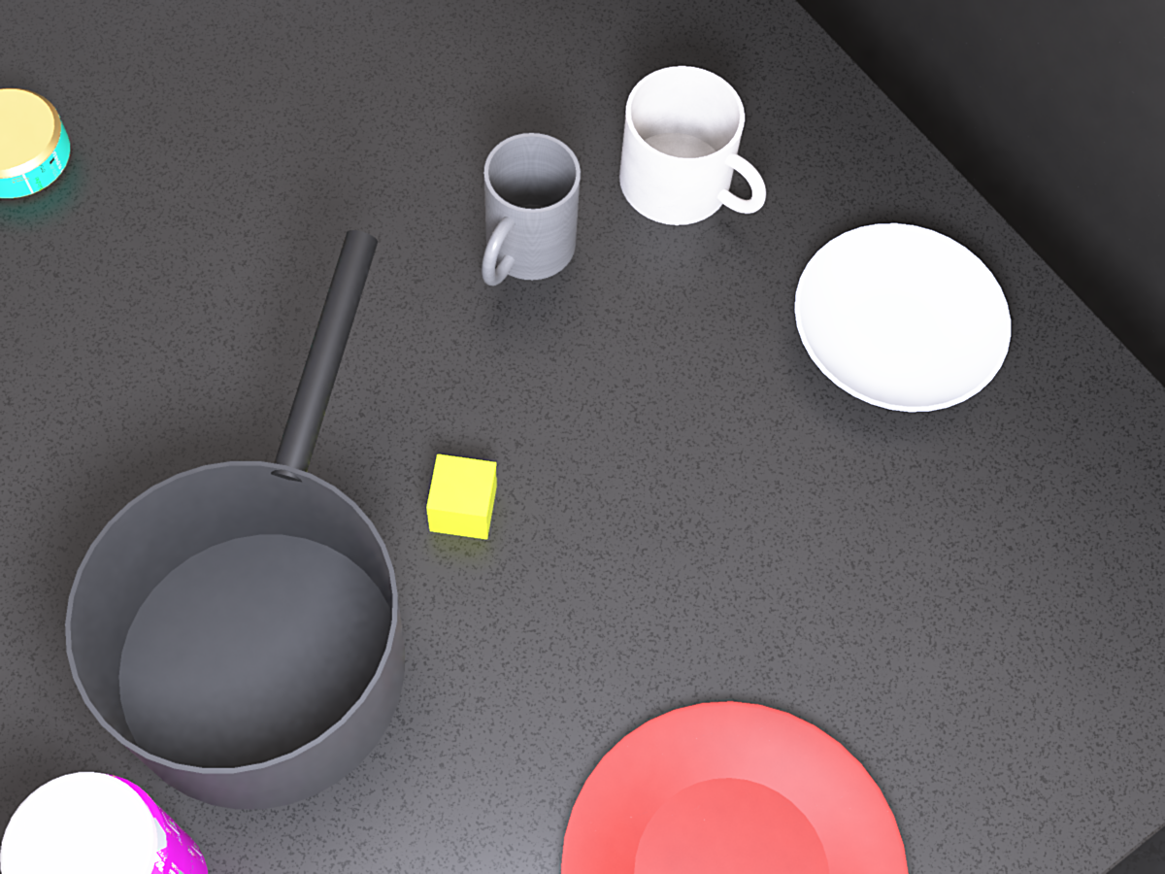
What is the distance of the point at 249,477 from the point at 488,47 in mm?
471

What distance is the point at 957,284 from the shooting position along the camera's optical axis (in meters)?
1.156

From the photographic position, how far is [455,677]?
1.022 m

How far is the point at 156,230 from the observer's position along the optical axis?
1165mm

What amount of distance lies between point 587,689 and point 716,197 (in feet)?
1.321

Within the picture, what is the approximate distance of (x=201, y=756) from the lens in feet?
3.240

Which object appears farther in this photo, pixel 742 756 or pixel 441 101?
pixel 441 101

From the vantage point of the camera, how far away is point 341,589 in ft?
3.416

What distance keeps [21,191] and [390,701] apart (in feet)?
1.675

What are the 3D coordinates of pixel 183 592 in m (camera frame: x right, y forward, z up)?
(-0.274, 1.036, -0.107)

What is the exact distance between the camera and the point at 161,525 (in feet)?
3.238

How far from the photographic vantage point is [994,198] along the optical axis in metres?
1.452

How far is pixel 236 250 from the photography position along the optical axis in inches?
45.70

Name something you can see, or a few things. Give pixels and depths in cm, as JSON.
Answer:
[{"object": "cube", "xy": [462, 496], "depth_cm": 103.5}, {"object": "bowl", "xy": [902, 318], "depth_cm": 115.4}]

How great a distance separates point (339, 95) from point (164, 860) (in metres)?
0.648

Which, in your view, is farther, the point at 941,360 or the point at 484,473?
the point at 941,360

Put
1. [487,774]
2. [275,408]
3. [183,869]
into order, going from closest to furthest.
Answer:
[183,869], [487,774], [275,408]

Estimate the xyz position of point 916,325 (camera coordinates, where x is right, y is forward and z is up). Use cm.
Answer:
(25.6, 115.1, 8.5)
